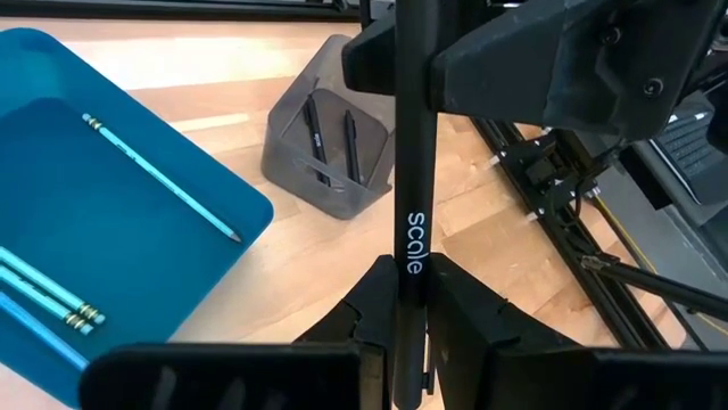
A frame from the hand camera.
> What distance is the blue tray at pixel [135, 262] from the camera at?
313 mm
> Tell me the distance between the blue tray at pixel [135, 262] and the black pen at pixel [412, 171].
310 mm
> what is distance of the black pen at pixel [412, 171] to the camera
91 mm
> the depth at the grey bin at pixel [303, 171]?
373 mm
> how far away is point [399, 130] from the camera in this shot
89 mm
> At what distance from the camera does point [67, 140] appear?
333 mm
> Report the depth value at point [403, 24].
81 mm
